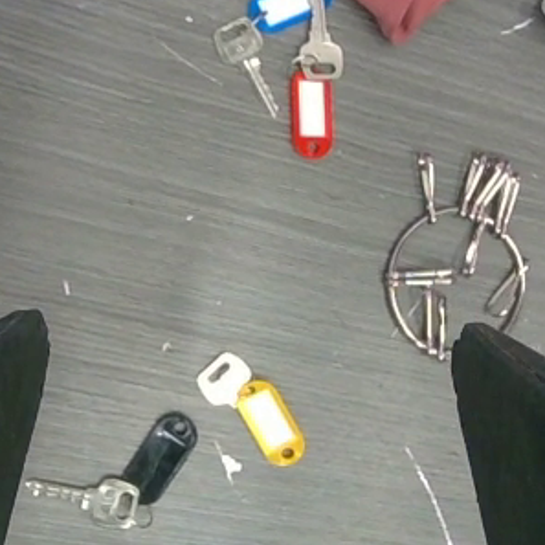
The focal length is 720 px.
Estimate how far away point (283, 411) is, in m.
0.365
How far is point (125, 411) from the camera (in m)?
0.355
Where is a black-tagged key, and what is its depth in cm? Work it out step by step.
Pixel: (171, 441)
Edge pixels: (139, 487), (186, 417)
Size in the image = √((186 − 139)² + (487 − 417)²) = 84 px
True size ≈ 4.0 cm
Distance from the camera = focal length × true size ÷ size in the image = 720 × 4.0 ÷ 84 = 34.3 cm
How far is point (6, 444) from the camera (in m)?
0.125
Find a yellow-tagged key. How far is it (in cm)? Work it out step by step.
Pixel: (265, 410)
Edge pixels: (247, 383), (294, 463)
Size in the image = √((294 − 247)² + (463 − 383)²) = 93 px
True size ≈ 4.9 cm
Distance from the camera = focal length × true size ÷ size in the image = 720 × 4.9 ÷ 93 = 37.9 cm
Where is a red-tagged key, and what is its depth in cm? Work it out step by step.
Pixel: (309, 96)
Edge pixels: (311, 81), (311, 158)
Size in the image = 158 − 81 = 77 px
True size ≈ 4.0 cm
Distance from the camera = focal length × true size ÷ size in the image = 720 × 4.0 ÷ 77 = 37.4 cm
